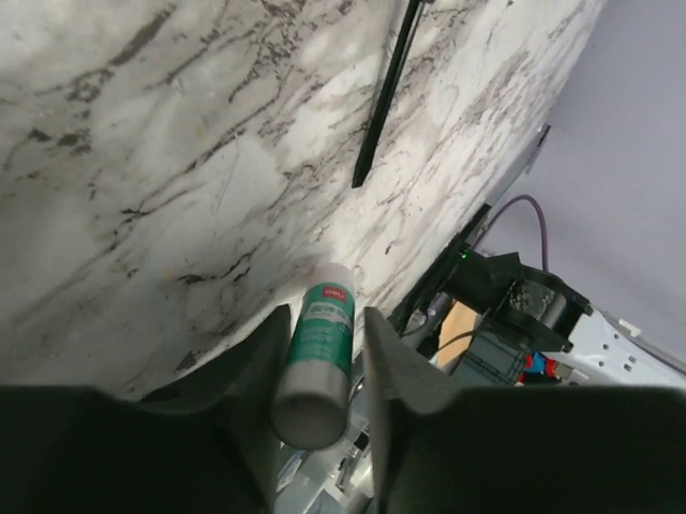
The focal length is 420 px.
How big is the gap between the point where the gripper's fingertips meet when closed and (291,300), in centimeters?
2.8

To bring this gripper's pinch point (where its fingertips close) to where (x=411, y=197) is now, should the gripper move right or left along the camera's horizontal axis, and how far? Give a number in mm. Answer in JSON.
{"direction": "right", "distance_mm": 43}

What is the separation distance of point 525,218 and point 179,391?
0.78 metres

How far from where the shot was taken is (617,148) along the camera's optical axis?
1.966ft

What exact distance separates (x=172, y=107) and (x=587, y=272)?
81.7 cm

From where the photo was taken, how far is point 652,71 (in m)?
0.52

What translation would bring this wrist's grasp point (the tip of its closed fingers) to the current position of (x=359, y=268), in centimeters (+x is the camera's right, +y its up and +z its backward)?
(1.4, 1.6, -8.0)

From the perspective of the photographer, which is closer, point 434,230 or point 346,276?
point 346,276

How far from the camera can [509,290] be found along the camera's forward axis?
469 millimetres

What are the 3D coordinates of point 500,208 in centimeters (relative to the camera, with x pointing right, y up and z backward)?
(25.1, 8.8, -68.6)

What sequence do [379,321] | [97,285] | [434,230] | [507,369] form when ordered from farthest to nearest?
[507,369] → [434,230] → [379,321] → [97,285]

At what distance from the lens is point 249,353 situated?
99mm

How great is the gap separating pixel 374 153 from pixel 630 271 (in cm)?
71.9

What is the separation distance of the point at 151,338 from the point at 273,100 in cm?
6.7

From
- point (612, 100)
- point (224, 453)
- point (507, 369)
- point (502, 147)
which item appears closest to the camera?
point (224, 453)

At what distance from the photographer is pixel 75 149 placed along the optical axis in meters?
0.07

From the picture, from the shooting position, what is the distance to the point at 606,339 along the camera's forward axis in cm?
43.6

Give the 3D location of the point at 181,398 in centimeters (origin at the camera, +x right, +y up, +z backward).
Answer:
(-2.8, -2.3, -7.1)

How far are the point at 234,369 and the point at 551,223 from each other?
2.481 feet

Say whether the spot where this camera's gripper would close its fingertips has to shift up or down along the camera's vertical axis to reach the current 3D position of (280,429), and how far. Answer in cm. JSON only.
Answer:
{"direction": "down", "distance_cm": 2.2}

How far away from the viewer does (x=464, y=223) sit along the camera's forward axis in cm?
48.8

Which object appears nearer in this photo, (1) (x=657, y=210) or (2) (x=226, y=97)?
(2) (x=226, y=97)

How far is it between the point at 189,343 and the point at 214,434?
7.3 centimetres

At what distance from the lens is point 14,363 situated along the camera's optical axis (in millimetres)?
76

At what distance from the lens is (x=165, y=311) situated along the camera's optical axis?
0.11 m

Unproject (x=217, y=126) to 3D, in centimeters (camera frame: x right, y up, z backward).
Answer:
(-2.7, 2.8, -8.7)

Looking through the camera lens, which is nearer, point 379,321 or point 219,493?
point 219,493
